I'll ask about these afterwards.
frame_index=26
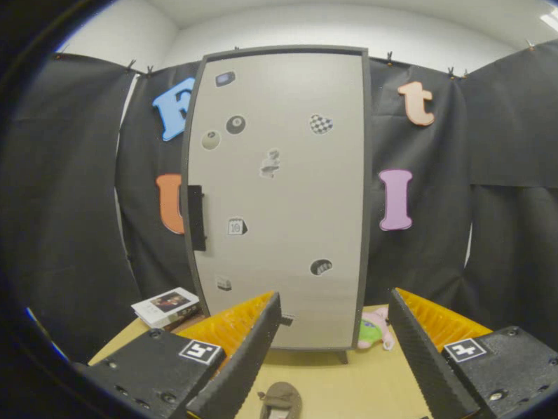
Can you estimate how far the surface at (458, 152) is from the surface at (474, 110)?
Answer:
24.5 centimetres
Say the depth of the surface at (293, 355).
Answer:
56.7 centimetres
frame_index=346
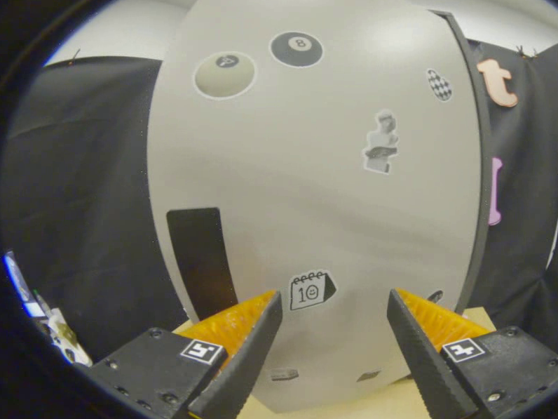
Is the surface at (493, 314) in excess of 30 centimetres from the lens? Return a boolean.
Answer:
true
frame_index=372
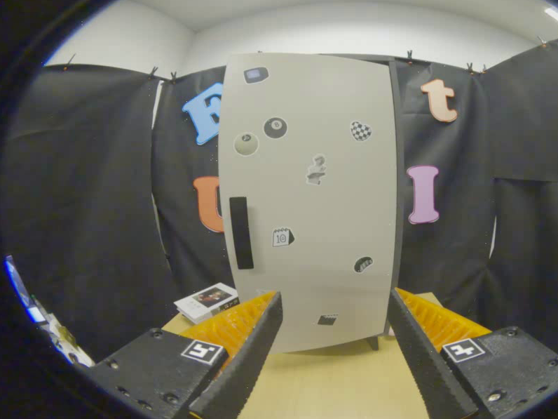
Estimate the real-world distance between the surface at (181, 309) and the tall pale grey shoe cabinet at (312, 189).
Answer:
72.8 centimetres
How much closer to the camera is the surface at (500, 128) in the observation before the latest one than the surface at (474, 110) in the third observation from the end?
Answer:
14.2 centimetres
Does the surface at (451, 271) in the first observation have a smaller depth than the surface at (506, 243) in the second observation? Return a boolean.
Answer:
false
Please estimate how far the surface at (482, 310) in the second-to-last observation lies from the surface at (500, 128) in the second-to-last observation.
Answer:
77.4 centimetres
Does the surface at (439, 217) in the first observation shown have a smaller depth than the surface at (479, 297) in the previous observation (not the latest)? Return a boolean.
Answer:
false
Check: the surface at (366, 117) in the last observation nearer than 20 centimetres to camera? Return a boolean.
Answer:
false
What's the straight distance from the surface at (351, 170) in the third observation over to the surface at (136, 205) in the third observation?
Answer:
106.7 centimetres
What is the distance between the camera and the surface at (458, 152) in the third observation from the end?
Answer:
72.3 centimetres
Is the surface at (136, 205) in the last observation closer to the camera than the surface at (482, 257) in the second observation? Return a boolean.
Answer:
false
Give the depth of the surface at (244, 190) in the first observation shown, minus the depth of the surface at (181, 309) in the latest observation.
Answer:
-34.3 centimetres
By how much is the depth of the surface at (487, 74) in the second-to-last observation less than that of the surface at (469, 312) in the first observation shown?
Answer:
22.3 centimetres
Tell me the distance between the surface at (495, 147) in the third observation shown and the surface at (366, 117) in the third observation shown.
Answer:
83.3 centimetres
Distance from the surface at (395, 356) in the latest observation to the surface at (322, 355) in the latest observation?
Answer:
23.8 centimetres
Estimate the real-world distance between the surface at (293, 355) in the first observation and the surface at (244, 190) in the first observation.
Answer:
59.7 centimetres
